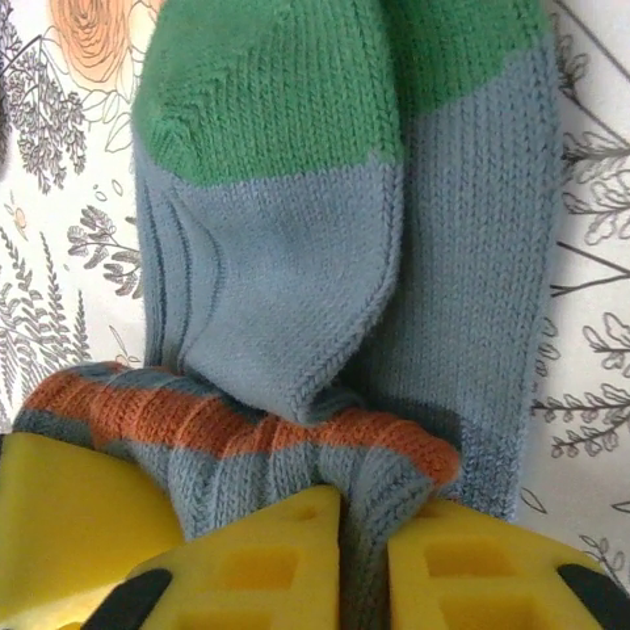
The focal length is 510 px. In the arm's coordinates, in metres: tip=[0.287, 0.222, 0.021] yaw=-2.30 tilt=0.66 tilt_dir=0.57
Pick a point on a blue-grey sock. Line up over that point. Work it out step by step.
Blue-grey sock: at (458, 263)
Going straight down, the gripper lands at: (404, 473)
Error right in the picture ≈ 0.015 m
Error up in the picture ≈ 0.045 m
Picture right, in the arm's axes = (cos(yaw), sin(yaw)) = (cos(-2.30), sin(-2.30)) = (-0.666, -0.746)
Picture up, in the arm's axes = (-sin(yaw), cos(yaw)) = (0.746, -0.666)
Move = error right × picture right + error up × picture up = 0.015 × (-0.666, -0.746) + 0.045 × (0.746, -0.666) = (0.024, -0.041) m
Goal = tip + move = (0.287, 0.222) + (0.024, -0.041) = (0.311, 0.181) m
Length of the move = √(0.024² + (-0.041)²) = 0.048 m
Lined up before the move (within 0.02 m)? 0.048 ≥ 0.02, so no
